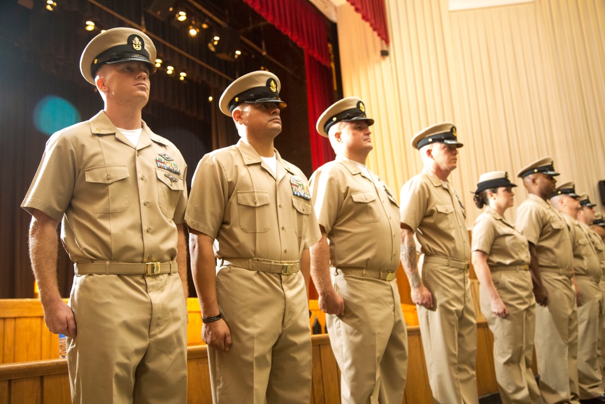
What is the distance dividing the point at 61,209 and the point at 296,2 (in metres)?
5.68

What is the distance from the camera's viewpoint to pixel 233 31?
24.4 ft

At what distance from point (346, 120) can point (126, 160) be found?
4.37 feet

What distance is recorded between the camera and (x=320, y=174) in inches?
106

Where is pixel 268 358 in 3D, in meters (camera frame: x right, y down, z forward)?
(-0.12, 0.53, 1.93)

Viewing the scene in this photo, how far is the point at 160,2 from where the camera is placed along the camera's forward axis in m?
6.28

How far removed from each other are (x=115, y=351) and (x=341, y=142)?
165cm

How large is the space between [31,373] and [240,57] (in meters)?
6.95

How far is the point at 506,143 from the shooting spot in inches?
265

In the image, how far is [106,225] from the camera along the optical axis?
1.69 metres

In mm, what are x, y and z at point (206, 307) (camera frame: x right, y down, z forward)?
(-327, 358, 1914)

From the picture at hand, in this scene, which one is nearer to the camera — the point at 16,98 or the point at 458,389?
the point at 458,389

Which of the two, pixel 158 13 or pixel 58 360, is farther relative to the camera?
pixel 158 13

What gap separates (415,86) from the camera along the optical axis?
6668 mm

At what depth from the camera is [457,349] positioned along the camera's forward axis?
115 inches

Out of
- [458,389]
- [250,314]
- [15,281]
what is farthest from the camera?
[15,281]

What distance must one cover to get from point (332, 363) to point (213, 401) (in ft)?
3.80

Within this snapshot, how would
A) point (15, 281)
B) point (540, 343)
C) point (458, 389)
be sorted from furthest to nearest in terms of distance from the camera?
point (15, 281), point (540, 343), point (458, 389)

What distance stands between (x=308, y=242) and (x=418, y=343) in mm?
1692

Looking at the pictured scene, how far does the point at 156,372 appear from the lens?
1.67 meters

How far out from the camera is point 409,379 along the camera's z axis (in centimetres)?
337

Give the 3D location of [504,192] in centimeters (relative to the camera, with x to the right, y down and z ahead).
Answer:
(138, -6, 387)
